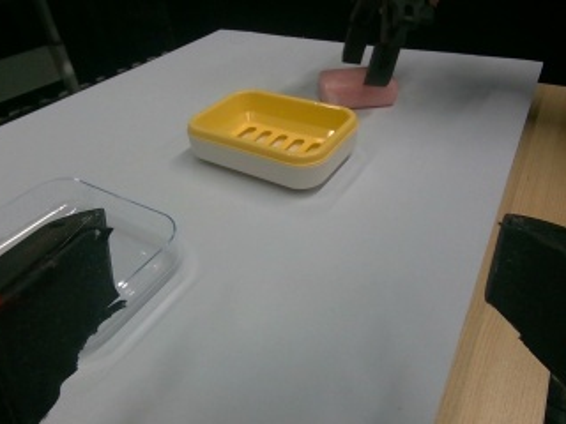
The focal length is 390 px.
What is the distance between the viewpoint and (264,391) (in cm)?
18.4

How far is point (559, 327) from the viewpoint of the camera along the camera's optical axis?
0.07m

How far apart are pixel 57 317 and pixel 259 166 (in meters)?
0.24

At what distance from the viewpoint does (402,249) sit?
25.3 centimetres

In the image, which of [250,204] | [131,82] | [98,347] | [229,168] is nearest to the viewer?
[98,347]

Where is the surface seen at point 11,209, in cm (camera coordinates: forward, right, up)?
(28.7, -21.2, 0.2)

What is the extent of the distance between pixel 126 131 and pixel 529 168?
381mm

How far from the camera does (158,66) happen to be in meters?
0.56

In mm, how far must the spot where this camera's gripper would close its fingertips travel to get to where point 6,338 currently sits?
76

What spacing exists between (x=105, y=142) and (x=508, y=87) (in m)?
0.44

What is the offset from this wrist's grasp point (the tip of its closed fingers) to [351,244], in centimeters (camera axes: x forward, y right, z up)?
(14.4, 4.1, -1.4)

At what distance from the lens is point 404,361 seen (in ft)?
0.64

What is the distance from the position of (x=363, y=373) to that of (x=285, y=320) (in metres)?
0.05

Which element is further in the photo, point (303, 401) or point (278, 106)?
point (278, 106)

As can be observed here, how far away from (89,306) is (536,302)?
90 mm

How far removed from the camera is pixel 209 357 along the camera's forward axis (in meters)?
0.20

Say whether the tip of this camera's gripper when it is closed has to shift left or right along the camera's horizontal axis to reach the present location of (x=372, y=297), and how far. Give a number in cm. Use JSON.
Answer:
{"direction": "right", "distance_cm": 4.8}

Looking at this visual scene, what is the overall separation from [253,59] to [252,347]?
1.542ft

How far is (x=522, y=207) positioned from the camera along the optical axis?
284 mm

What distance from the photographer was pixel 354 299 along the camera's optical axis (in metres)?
0.22

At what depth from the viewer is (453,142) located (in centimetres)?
35.5

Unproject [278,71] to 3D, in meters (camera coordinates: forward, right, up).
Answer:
(0.516, -0.007, 0.189)

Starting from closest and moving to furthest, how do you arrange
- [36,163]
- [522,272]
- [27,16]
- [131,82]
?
[522,272], [36,163], [131,82], [27,16]

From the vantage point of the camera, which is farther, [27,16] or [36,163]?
[27,16]

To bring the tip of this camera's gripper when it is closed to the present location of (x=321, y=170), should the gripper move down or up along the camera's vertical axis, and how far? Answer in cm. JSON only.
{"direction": "up", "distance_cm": 3.9}

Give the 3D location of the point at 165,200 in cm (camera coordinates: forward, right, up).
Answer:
(30.4, -9.5, 0.9)

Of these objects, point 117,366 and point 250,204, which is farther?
point 250,204
